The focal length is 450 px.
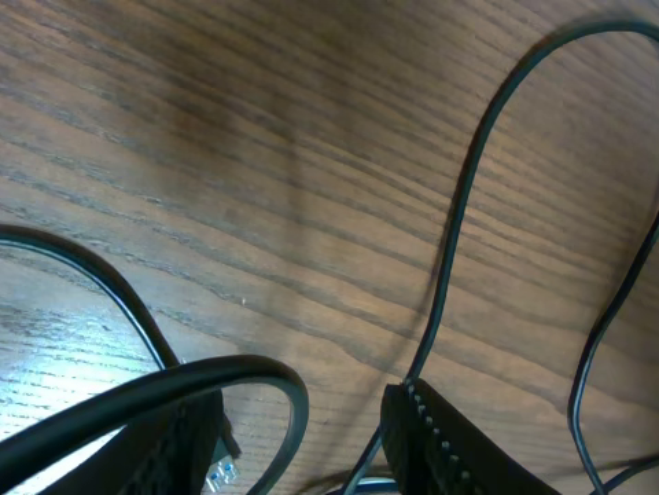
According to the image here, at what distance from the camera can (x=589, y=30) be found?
0.191m

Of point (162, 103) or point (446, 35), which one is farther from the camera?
point (446, 35)

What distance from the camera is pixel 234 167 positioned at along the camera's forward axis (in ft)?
0.498

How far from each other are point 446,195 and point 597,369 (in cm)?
14.7

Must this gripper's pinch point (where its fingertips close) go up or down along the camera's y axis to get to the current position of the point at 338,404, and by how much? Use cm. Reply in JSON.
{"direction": "down", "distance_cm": 3.4}

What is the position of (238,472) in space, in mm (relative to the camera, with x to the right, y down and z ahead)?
(-38, 94, 183)

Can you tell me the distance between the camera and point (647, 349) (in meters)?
0.263

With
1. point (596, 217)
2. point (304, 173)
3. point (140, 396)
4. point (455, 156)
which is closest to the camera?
point (140, 396)

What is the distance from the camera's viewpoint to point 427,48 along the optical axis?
0.550 ft

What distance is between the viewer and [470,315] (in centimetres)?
20.8

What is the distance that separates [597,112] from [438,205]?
3.49 inches

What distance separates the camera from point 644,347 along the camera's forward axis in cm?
26.1

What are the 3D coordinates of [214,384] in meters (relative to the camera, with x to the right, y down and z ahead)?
(-0.022, 0.026, 0.083)

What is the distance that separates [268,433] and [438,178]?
12.6cm

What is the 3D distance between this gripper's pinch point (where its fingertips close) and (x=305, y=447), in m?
0.111

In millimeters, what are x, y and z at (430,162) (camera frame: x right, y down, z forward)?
(40, -34, 180)

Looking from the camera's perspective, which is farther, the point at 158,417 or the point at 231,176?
the point at 231,176

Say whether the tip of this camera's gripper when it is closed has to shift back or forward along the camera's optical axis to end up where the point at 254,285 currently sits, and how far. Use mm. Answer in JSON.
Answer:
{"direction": "forward", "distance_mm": 70}

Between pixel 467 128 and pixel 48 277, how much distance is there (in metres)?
0.163

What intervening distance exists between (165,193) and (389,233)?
0.087 meters

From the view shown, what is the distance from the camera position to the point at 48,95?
0.126m

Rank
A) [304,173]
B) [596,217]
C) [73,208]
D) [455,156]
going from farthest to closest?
[596,217] → [455,156] → [304,173] → [73,208]

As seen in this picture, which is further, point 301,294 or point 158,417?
point 301,294

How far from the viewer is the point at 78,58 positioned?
0.127 meters

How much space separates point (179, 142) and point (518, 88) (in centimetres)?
13.7

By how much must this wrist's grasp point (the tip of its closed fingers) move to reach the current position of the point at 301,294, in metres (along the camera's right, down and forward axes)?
(-0.004, -0.015, 0.078)

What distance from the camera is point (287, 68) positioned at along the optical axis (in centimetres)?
15.0
